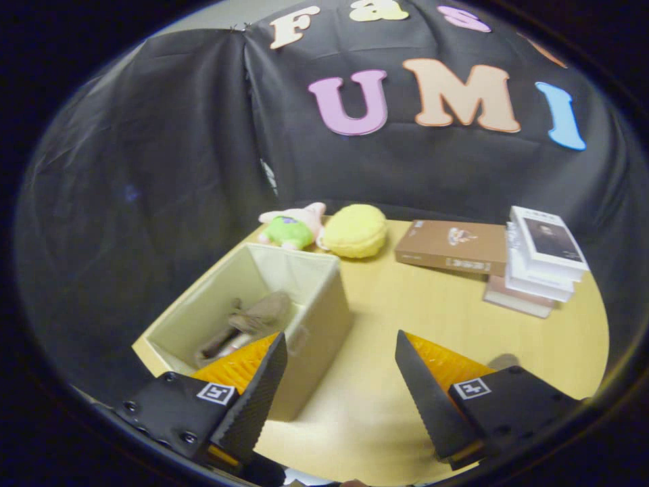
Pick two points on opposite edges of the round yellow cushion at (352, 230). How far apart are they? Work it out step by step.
Physical size ~ 15.4 cm
Opposite edges: (325, 226), (385, 235)
Size in pixels = sqrt((385 - 325)**2 + (235 - 226)**2) = 61 px
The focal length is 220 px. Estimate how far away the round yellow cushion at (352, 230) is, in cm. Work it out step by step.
Distance = focal length * physical size / size in pixels = 220 * 15.4 / 61 = 55.5 cm
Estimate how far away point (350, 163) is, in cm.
83.3
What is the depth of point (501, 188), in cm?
61.4
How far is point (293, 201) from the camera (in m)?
1.06
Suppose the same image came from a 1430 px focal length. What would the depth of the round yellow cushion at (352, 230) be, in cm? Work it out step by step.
Distance = focal length * physical size / size in pixels = 1430 * 15.4 / 61 = 361.0 cm
